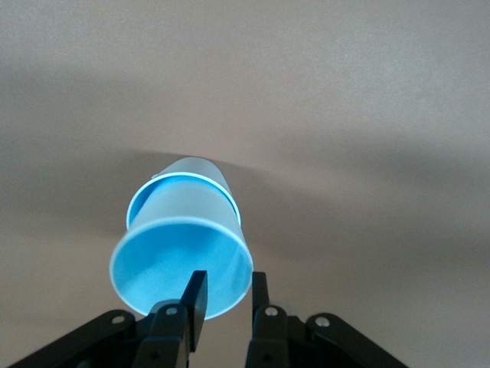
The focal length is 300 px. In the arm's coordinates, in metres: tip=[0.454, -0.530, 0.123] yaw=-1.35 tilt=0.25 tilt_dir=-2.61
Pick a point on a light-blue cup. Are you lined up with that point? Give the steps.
Light-blue cup: pixel (182, 218)
Going straight down, the gripper lands at: (227, 275)
Offset right in the picture: about -0.022 m
Offset up in the picture: about 0.050 m
Picture right, in the arm's axes = (cos(yaw), sin(yaw)) = (cos(-1.35), sin(-1.35)) = (0.219, -0.976)
Picture up, in the arm's axes = (-sin(yaw), cos(yaw)) = (0.976, 0.219)
Move = offset right * picture right + offset up * picture up = -0.022 * (0.219, -0.976) + 0.050 * (0.976, 0.219) = (0.044, 0.032) m
New position = tip + move = (0.454, -0.530) + (0.044, 0.032) = (0.498, -0.498) m
Length of the move = sqrt(0.044^2 + 0.032^2) = 0.054 m
Lined up (within 0.02 m)? 0.054 >= 0.02, so no
